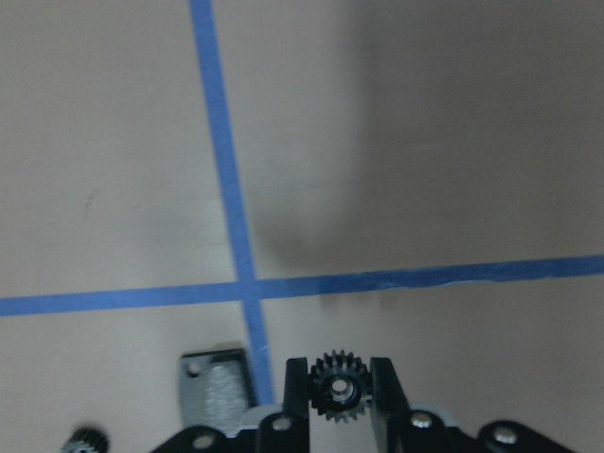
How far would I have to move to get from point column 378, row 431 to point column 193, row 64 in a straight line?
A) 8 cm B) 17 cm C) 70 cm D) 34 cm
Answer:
B
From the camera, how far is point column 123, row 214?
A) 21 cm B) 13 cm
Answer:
A
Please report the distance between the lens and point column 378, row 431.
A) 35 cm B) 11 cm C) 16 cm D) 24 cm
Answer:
B
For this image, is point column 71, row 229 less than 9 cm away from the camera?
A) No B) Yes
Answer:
A
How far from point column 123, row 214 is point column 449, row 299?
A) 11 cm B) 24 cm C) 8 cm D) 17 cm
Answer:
D
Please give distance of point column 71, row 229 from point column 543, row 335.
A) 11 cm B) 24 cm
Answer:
B
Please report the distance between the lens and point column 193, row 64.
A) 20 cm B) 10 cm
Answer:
A
